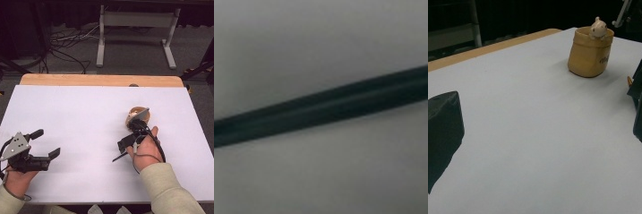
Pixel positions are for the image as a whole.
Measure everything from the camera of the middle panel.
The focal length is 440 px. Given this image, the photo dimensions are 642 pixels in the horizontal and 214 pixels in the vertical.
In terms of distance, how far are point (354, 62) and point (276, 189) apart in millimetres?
40

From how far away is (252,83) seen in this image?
110 millimetres

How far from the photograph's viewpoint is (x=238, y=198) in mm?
120

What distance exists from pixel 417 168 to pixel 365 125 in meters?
0.017

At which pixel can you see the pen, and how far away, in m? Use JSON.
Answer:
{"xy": [367, 92], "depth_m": 0.103}

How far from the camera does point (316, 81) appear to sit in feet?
0.353

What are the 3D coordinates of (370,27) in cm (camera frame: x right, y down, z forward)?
(1.2, -1.9, 10.2)

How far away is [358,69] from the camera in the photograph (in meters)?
0.106

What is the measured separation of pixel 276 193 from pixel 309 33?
4.4 cm

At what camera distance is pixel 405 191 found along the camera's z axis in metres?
0.114

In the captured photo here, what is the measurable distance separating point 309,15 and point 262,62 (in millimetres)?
17

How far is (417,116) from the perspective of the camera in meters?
0.108

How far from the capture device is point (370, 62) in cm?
10.5

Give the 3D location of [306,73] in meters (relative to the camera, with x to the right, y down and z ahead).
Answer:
(-0.003, -0.009, 0.107)

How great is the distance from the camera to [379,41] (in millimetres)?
103
